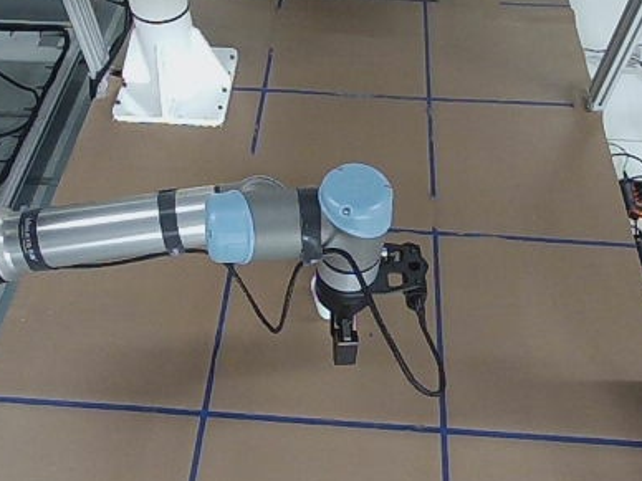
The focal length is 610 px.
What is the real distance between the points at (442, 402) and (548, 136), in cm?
70.9
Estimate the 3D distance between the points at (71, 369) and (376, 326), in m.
0.54
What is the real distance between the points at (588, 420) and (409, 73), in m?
0.91
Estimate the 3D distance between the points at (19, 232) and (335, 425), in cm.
57.4
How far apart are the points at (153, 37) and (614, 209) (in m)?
1.04
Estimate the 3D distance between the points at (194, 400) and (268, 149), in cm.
59.1
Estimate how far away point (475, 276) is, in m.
1.18
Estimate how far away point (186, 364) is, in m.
1.08
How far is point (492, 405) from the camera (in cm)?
103.3
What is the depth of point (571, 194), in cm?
130.5
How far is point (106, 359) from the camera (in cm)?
108.4
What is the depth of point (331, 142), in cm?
138.1
